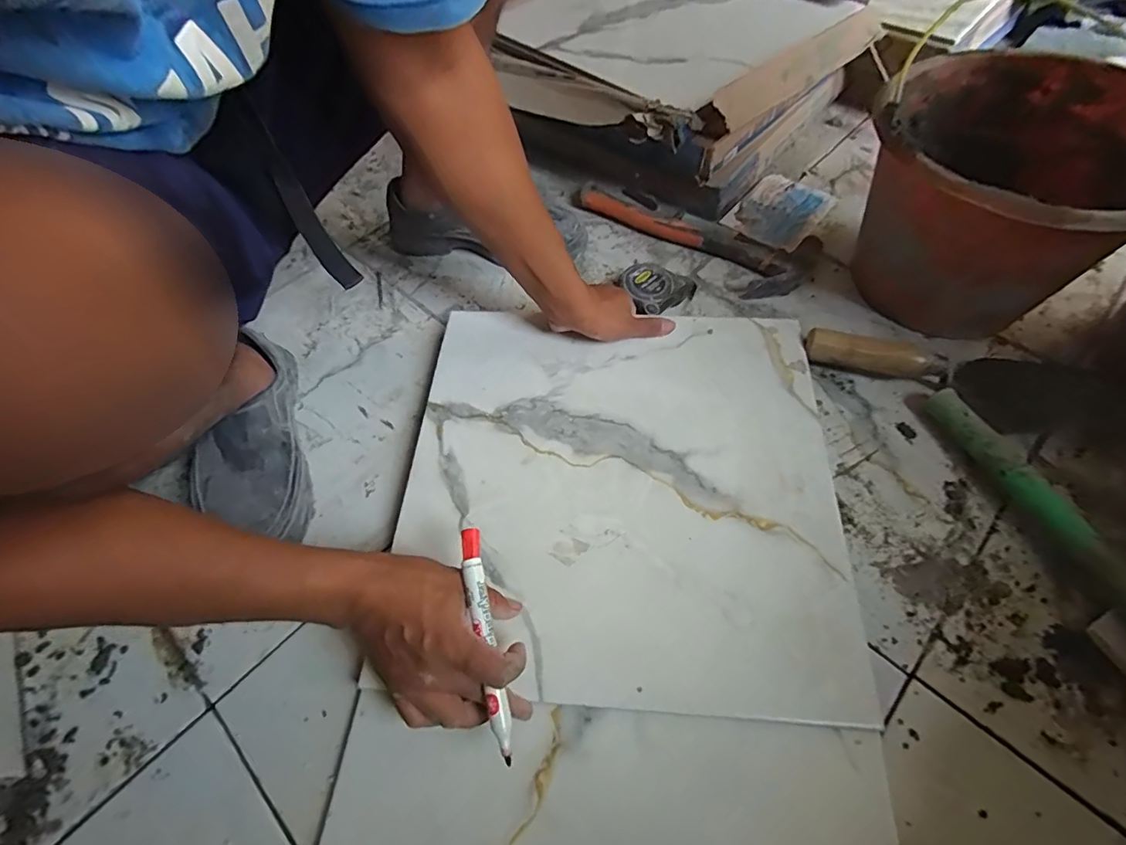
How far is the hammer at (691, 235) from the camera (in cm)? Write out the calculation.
Opposite edges: (573, 202), (808, 274)
Actual span parallel to the image plane ≈ 32.7 cm
Span in pixels = √((808 - 573)² + (274 - 202)²) = 246 px
Focal length ≈ 520 px
Depth = focal length × actual span / span in pixels = 520 × 32.7 / 246 = 69.1 cm
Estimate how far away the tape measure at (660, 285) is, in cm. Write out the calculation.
Opposite edges: (614, 282), (695, 282)
Actual span parallel to the image plane ≈ 9.9 cm
Span in pixels = 695 - 614 = 81 px
Depth = focal length × actual span / span in pixels = 520 × 9.9 / 81 = 63.6 cm
